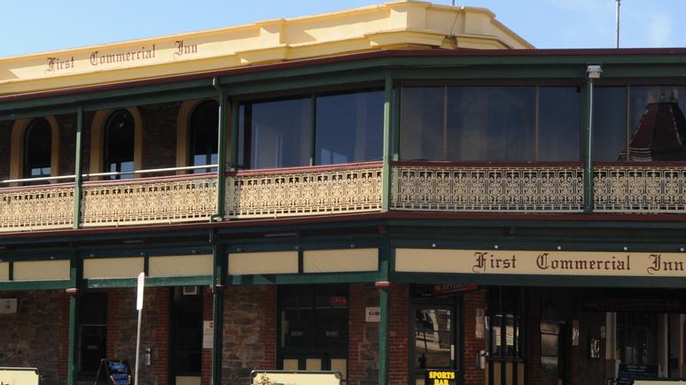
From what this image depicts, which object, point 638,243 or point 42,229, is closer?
point 638,243

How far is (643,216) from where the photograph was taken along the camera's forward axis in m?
20.8

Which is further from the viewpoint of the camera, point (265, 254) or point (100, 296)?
point (100, 296)

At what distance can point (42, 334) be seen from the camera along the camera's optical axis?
2750 centimetres

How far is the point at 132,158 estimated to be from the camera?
27.3 metres

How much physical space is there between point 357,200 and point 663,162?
5.42m

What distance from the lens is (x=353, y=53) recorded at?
22385 millimetres

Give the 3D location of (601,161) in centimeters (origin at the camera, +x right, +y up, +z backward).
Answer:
(453, 54, -2119)

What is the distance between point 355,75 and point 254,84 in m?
2.24

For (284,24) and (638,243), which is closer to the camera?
(638,243)

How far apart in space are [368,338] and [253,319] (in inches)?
108

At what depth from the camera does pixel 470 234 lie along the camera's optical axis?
2145 centimetres

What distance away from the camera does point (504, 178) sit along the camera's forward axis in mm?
21512

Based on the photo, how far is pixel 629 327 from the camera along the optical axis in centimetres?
3010

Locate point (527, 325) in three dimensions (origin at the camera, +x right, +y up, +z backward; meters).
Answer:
(4.01, -2.88, -26.17)

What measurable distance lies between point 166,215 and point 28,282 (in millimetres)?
3797

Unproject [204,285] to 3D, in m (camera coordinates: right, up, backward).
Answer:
(-2.82, -1.89, -24.52)

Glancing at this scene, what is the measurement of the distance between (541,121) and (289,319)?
658cm

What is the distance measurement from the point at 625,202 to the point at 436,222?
3.30 meters

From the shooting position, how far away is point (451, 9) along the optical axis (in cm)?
2504

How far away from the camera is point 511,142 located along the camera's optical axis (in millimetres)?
22144
